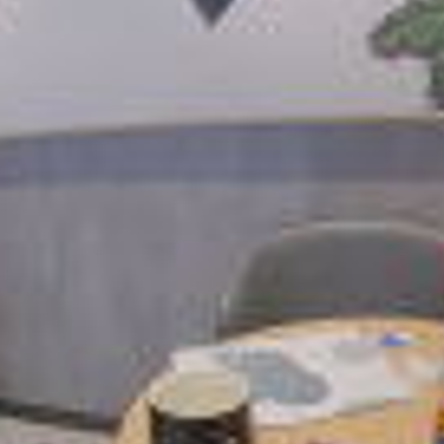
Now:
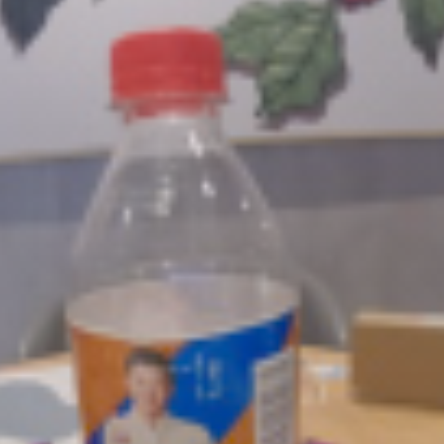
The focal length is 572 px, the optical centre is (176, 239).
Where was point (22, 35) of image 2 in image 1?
[212, 9]
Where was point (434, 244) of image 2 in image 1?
out of view
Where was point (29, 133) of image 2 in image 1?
[218, 101]
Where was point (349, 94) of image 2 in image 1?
out of view
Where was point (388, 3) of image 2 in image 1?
out of view
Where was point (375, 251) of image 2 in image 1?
out of view
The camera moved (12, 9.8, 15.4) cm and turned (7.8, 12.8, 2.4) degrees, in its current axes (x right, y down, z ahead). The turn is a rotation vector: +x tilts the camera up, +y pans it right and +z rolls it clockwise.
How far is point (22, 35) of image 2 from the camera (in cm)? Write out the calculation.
Same point in image 1: (212, 9)
Lens distortion: too large to triangulate
Depth ≈ 129.4 cm
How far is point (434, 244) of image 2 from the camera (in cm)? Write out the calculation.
Same point in image 1: out of view, so can't triangulate
Depth ≈ 137.1 cm
